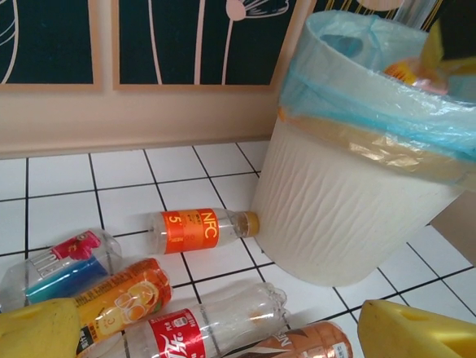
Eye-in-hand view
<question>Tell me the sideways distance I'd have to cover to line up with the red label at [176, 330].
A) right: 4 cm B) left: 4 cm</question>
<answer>B)</answer>
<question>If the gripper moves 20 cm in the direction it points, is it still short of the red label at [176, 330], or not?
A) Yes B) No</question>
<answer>B)</answer>
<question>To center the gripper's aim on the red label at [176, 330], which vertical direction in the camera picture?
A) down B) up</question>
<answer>A)</answer>
